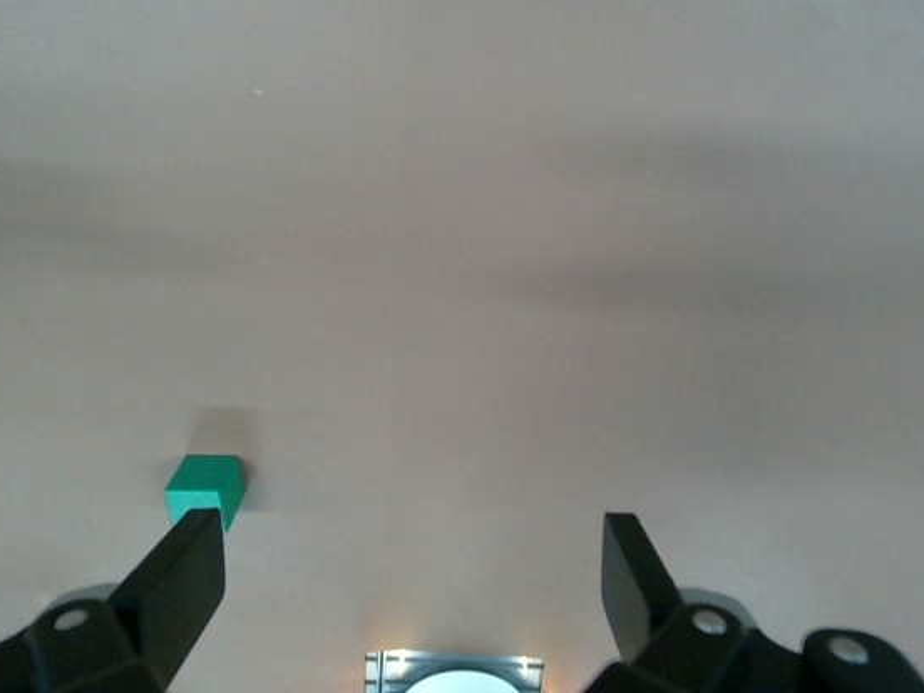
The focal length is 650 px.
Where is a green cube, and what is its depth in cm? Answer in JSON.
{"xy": [208, 482], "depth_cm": 56.6}
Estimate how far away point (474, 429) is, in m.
0.585
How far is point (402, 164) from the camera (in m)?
0.489
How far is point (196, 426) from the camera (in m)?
0.584
